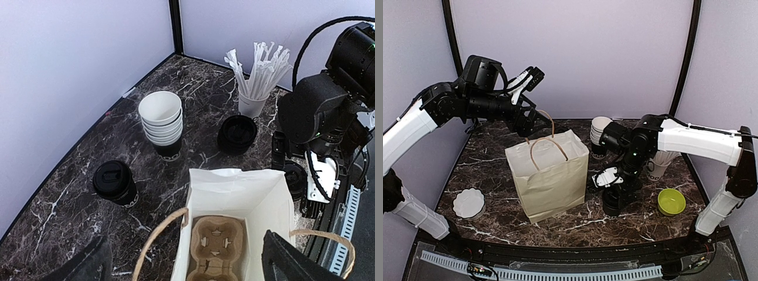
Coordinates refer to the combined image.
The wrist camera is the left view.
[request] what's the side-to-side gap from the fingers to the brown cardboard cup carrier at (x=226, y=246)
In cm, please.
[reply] 8.7 cm right, approximately.
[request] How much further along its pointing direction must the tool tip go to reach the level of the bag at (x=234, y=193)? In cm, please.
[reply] Approx. 15.0 cm.
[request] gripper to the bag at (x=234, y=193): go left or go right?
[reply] Should be right.
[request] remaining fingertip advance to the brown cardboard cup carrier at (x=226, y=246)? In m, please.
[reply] 0.188 m forward.
